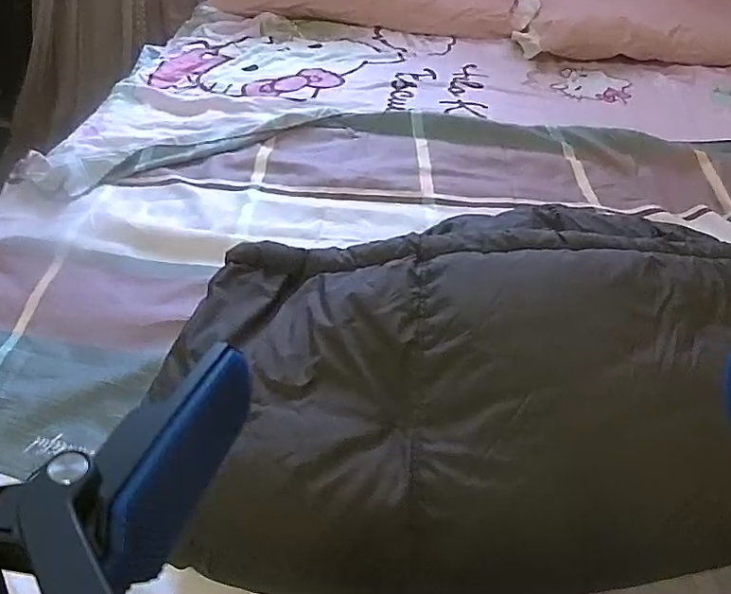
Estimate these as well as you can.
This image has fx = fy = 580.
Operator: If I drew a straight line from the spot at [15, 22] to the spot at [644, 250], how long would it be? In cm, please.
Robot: Roughly 168.3cm in a straight line.
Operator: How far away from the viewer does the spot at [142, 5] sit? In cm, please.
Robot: 132.5cm from the camera.
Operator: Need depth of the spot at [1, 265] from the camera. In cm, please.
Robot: Approximately 56.6cm.
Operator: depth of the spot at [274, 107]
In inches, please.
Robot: 31.6in.
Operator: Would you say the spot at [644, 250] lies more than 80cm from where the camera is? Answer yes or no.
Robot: no
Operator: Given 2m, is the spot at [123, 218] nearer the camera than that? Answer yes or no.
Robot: yes
